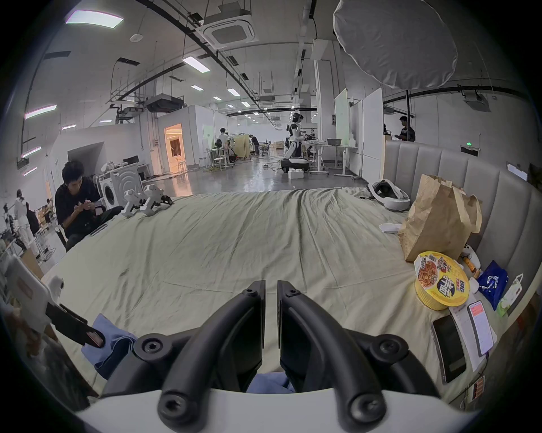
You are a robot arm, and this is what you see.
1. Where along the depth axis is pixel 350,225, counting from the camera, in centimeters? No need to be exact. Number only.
56
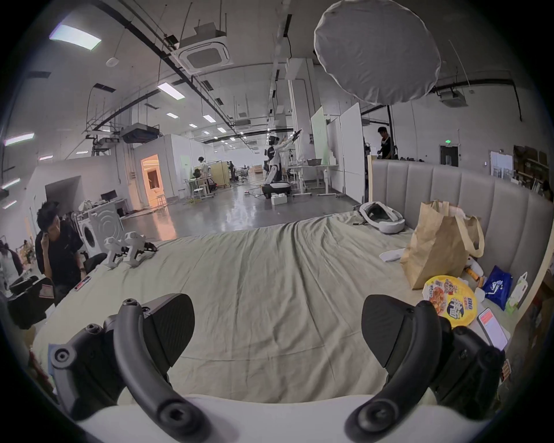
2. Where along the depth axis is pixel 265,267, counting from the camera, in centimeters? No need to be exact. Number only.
59
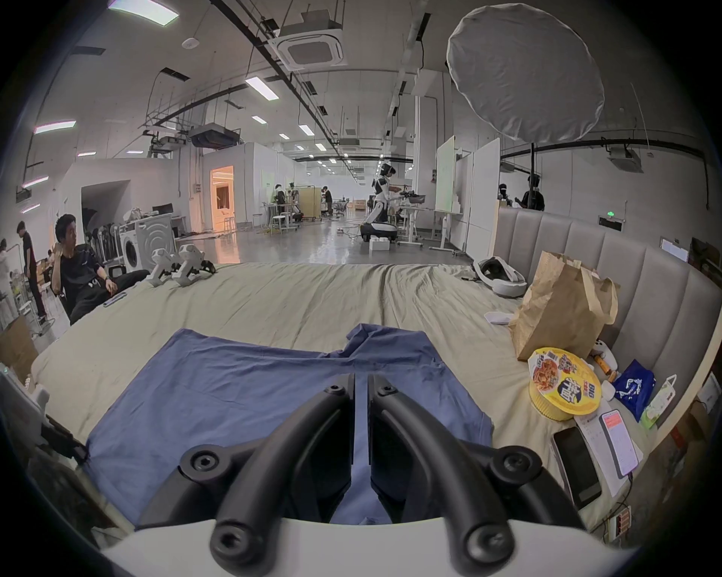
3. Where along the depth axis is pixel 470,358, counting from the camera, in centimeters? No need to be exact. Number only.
42
